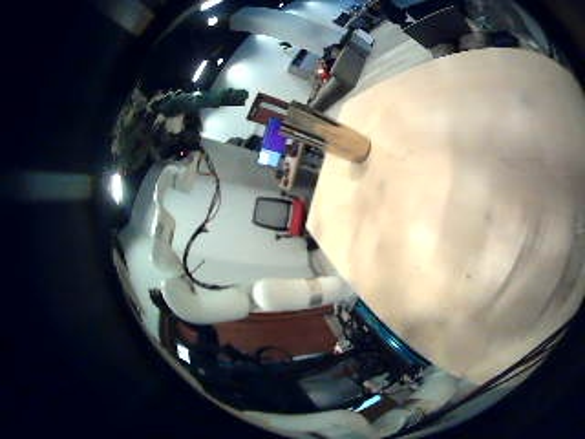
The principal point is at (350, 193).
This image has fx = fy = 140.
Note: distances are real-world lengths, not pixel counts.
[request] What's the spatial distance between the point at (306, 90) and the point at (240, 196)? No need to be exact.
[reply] 346 centimeters
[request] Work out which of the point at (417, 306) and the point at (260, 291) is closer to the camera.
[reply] the point at (417, 306)
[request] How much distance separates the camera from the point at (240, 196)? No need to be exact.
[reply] 181 centimeters
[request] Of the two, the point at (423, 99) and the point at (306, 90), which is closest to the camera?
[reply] the point at (423, 99)
